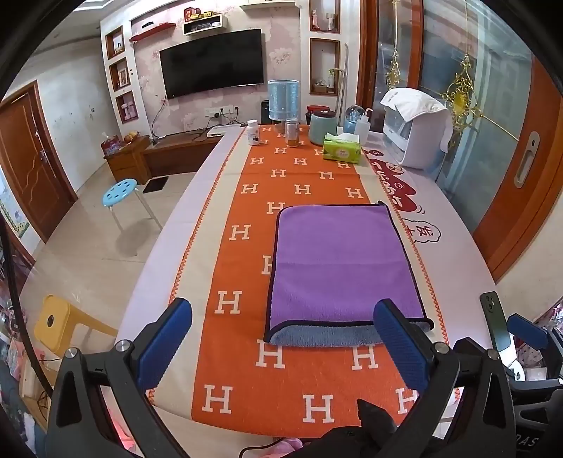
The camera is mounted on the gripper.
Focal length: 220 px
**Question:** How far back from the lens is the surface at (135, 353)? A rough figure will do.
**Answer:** 2 in

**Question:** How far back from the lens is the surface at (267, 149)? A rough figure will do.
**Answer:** 31 in

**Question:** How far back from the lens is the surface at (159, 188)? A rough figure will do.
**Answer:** 80 in

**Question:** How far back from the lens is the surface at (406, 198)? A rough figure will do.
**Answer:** 23 in

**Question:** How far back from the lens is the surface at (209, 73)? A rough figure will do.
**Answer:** 65 in

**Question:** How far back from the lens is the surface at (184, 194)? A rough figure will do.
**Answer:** 24 in

